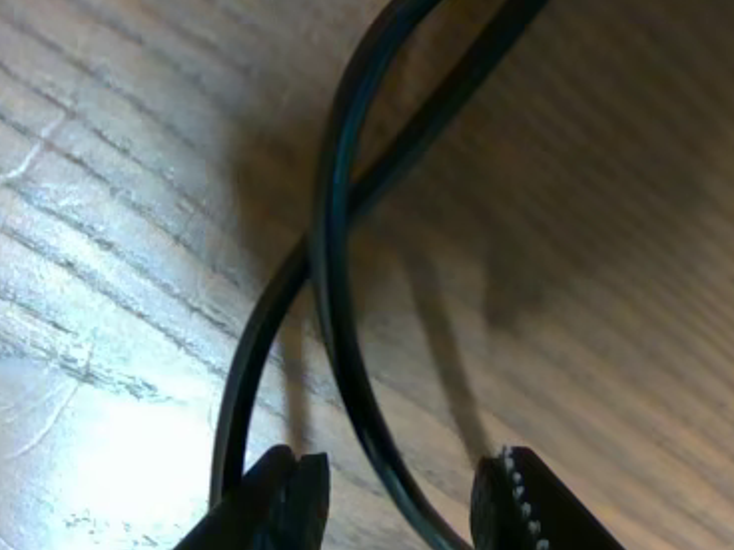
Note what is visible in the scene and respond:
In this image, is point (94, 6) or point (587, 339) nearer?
point (94, 6)

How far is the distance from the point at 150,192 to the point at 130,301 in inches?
0.76

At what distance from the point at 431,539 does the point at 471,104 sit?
0.282 ft

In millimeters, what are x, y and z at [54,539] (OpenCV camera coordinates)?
(-58, 49, 124)

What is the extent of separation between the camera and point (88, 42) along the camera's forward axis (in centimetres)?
9.7

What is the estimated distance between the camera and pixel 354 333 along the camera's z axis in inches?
4.52

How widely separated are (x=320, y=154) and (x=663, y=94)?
0.195ft

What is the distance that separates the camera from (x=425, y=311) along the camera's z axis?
116mm

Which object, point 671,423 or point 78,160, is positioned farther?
point 671,423

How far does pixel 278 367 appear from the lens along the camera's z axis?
0.384 feet

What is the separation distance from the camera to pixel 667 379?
12.6cm

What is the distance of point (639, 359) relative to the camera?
0.124 meters

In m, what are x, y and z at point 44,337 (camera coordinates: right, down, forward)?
(-0.054, 0.010, 0.111)

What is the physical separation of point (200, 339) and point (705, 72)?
9.8 centimetres

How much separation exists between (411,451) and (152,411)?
48 mm

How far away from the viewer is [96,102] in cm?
10.0

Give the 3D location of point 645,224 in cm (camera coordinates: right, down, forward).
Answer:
(5.1, -0.9, 11.5)

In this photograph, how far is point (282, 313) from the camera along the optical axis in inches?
4.47

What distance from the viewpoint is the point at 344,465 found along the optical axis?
12.5cm

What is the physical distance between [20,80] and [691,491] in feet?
0.484

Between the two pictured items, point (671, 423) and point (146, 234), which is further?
point (671, 423)
